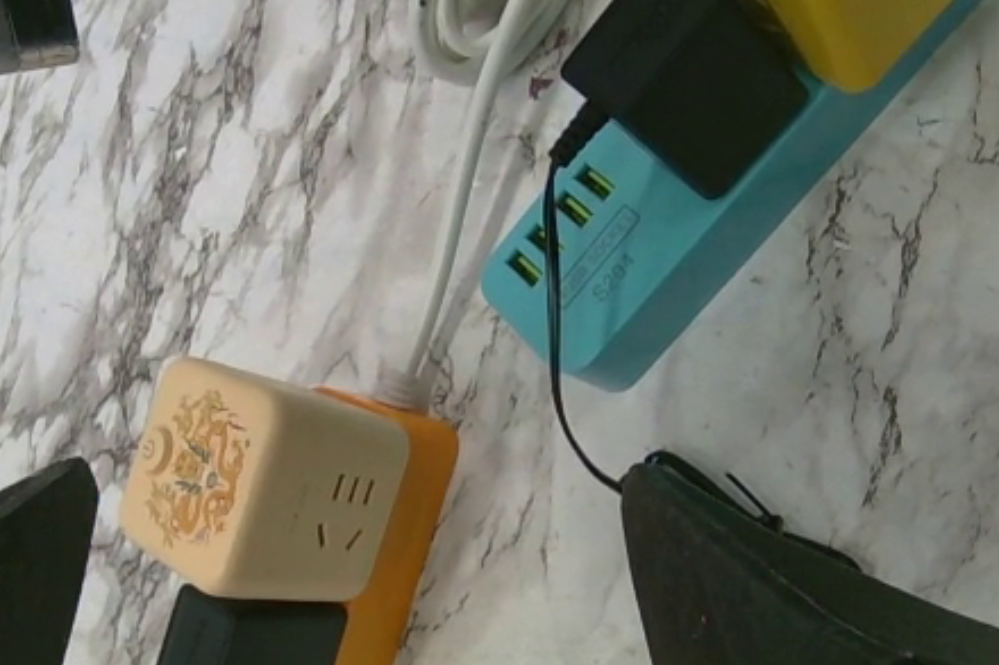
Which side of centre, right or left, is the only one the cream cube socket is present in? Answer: Left
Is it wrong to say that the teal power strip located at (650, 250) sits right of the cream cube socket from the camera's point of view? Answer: No
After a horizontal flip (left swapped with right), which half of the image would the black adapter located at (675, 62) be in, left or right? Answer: Left
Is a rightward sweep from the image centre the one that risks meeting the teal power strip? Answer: Yes
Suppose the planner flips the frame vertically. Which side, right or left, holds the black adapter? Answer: Right
